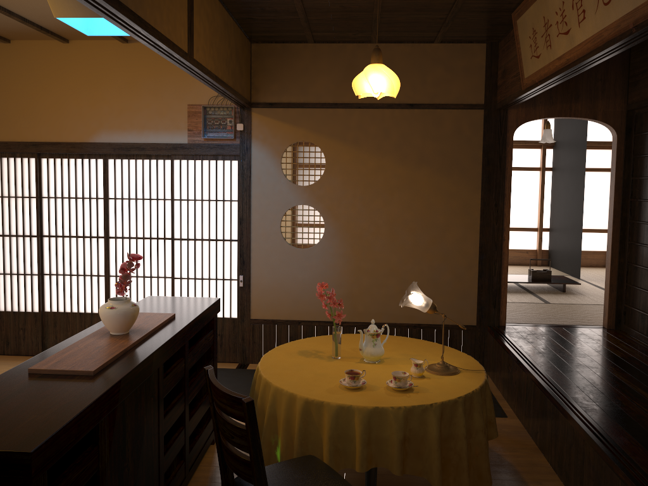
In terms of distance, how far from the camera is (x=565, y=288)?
23.0 ft

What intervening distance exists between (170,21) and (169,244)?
471cm

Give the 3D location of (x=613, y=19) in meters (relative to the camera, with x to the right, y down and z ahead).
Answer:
(1.40, -1.00, 2.71)

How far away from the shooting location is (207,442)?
11.6 feet

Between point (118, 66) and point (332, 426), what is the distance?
410 centimetres

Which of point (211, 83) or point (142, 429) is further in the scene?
point (211, 83)

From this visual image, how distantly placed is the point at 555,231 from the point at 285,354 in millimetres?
6895

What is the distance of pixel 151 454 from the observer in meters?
2.58

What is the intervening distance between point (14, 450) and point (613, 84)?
5.25m

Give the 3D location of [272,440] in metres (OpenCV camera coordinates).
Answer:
(-0.27, 1.11, 2.93)

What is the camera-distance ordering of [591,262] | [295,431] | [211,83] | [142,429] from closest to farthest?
[142,429] < [295,431] < [211,83] < [591,262]

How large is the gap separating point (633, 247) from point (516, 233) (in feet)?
28.3

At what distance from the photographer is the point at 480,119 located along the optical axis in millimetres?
5128

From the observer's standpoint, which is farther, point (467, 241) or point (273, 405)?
point (467, 241)

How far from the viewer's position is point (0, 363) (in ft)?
17.4

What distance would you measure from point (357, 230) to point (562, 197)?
4889mm

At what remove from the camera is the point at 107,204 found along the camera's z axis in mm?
5444

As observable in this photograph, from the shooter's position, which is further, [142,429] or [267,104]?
[267,104]

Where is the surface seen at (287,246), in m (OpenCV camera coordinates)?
(-0.35, 0.19, 5.32)

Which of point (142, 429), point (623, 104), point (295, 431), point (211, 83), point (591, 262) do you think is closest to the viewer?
point (142, 429)

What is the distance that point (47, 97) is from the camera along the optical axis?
5.35 m

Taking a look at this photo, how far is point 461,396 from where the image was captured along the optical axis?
110 inches

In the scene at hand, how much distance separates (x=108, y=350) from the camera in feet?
8.11
